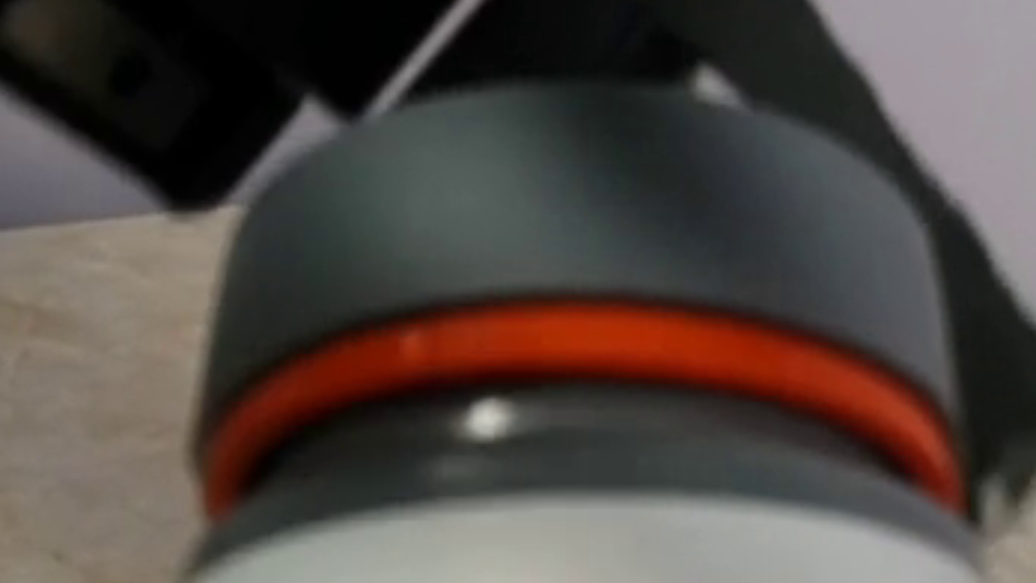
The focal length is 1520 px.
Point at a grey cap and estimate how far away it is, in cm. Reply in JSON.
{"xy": [519, 191], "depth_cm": 8.3}
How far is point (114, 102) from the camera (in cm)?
14.7
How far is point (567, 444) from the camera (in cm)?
7.3
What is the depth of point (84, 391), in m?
0.585
